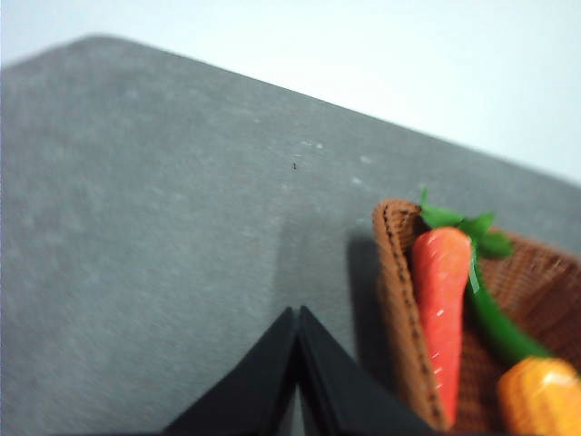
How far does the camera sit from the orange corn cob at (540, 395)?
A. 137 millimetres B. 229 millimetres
B

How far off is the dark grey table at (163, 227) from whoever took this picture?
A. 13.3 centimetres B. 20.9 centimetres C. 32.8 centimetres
C

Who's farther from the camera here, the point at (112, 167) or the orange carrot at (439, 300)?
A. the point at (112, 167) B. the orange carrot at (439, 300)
A

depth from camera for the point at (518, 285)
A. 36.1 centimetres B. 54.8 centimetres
A

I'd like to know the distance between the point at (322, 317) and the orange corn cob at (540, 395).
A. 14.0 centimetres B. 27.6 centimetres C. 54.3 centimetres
A

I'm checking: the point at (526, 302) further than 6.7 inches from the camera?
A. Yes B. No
A

